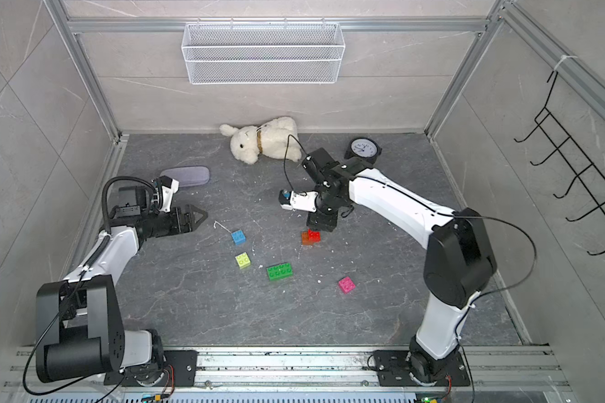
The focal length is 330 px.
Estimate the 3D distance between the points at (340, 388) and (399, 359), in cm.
15.1
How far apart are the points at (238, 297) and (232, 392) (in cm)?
20.2
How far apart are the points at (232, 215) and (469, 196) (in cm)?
77.8
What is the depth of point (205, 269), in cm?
90.3
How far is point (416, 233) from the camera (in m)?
0.532
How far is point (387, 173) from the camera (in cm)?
110.9
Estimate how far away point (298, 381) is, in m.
0.743
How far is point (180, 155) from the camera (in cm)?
116.9
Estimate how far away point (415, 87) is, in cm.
111.8
